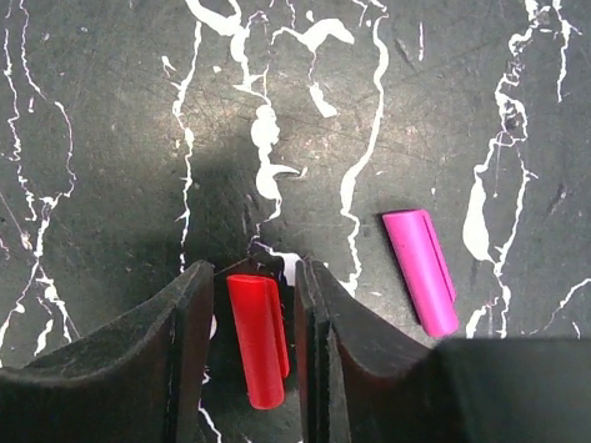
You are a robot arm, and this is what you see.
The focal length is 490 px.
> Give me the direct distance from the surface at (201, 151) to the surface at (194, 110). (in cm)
1.3 centimeters
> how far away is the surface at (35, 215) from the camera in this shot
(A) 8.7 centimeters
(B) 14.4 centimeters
(B)
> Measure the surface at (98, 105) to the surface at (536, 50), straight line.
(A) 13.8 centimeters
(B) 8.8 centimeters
(A)
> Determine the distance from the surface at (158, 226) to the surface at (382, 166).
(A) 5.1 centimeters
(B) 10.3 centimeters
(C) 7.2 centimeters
(C)
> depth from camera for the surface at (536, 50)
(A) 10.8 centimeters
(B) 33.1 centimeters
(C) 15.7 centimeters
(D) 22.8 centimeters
(C)
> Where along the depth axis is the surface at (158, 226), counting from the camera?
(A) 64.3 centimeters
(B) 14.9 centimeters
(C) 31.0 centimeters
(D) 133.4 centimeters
(B)
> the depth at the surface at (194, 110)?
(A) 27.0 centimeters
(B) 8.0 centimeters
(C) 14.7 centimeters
(C)
